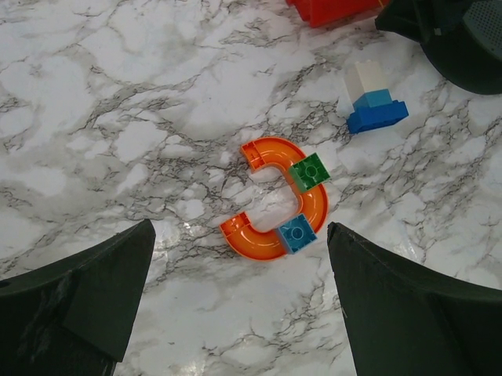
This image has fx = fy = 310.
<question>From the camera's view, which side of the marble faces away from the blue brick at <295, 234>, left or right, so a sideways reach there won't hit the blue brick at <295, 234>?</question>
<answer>left</answer>
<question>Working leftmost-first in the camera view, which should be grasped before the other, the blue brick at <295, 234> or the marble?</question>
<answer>the marble</answer>
